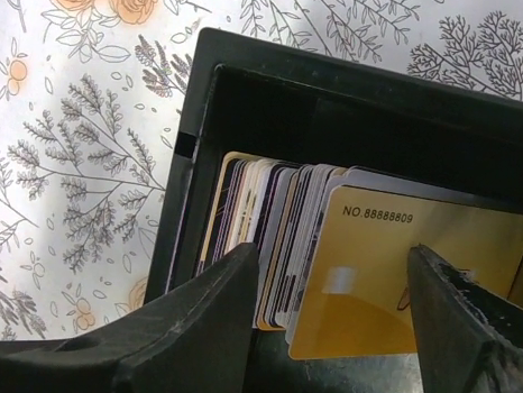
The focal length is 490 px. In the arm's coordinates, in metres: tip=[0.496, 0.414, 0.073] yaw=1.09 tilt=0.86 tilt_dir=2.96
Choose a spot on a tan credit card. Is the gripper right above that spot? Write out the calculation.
Tan credit card: pixel (355, 321)
Spot straight below the gripper: (332, 252)
Offset right in the image ≈ 0.008 m
Offset up in the image ≈ -0.021 m
Image right, in the arm's axes = (cos(yaw), sin(yaw)) = (cos(1.09), sin(1.09)) = (0.462, 0.887)
Image up, in the arm's axes = (-sin(yaw), cos(yaw)) = (-0.887, 0.462)
Move = offset right * image right + offset up * image up = 0.008 * (0.462, 0.887) + (-0.021) * (-0.887, 0.462) = (0.022, -0.003) m
New position = tip + move = (0.496, 0.414) + (0.022, -0.003) = (0.518, 0.411) m
Distance to move = sqrt(0.022^2 + (-0.003)^2) = 0.022 m
Lined up (within 0.02 m)? 0.022 >= 0.02, so no
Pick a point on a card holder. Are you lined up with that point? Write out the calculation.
Card holder: pixel (345, 100)
Spot straight below the gripper: (332, 252)
Offset right in the image ≈ 0.008 m
Offset up in the image ≈ 0.045 m
Image right, in the arm's axes = (cos(yaw), sin(yaw)) = (cos(1.09), sin(1.09)) = (0.462, 0.887)
Image up, in the arm's axes = (-sin(yaw), cos(yaw)) = (-0.887, 0.462)
Move = offset right * image right + offset up * image up = 0.008 * (0.462, 0.887) + 0.045 * (-0.887, 0.462) = (-0.036, 0.028) m
New position = tip + move = (0.496, 0.414) + (-0.036, 0.028) = (0.460, 0.442) m
Distance to move = sqrt((-0.036)^2 + 0.028^2) = 0.046 m
Lined up (within 0.02 m)? 0.046 >= 0.02, so no
